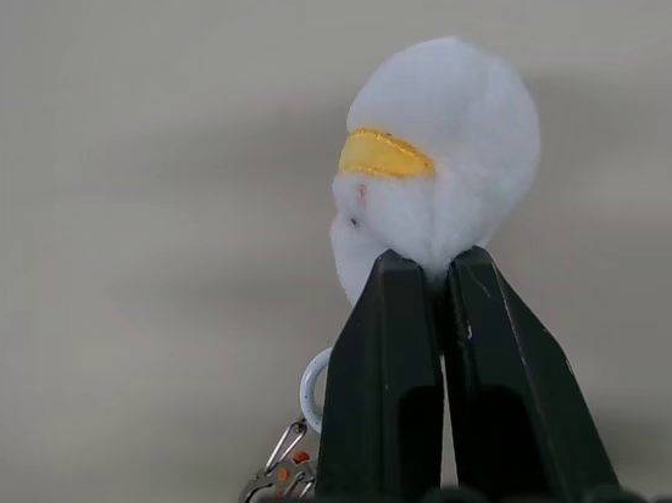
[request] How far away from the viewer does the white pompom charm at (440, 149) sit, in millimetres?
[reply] Roughly 87 millimetres.
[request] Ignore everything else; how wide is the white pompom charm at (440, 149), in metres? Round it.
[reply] Maybe 0.04 metres.
